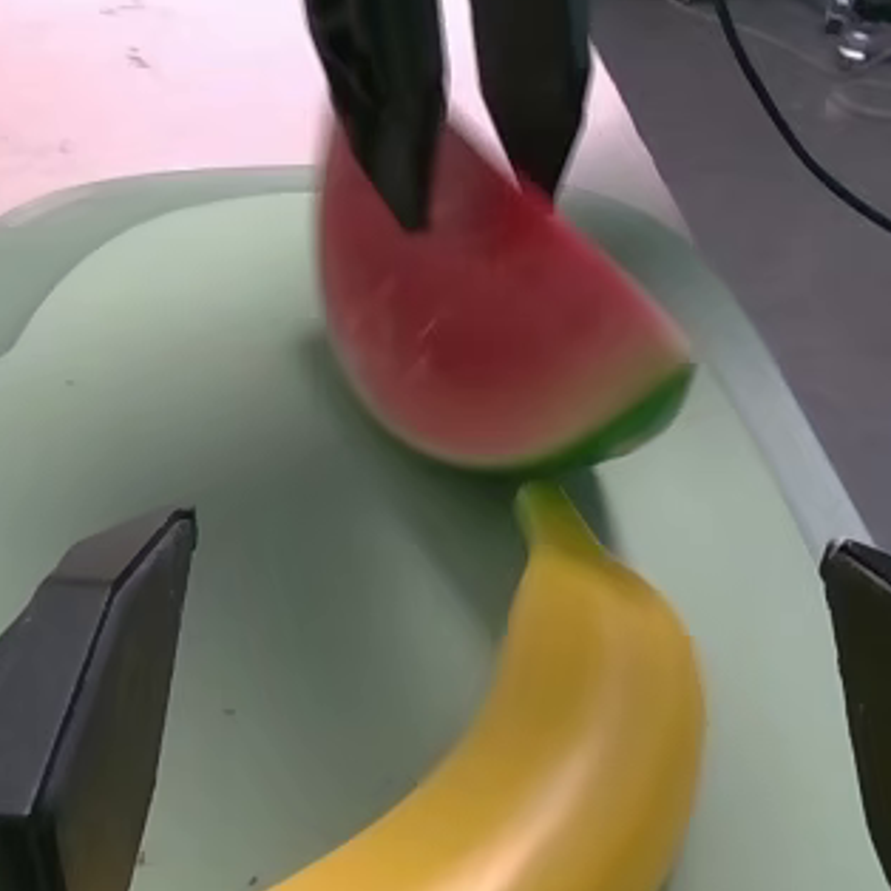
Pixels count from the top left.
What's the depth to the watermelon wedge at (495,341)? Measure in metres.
0.227 m
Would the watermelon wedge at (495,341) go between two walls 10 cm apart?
yes
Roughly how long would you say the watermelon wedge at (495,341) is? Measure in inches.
3.5 in
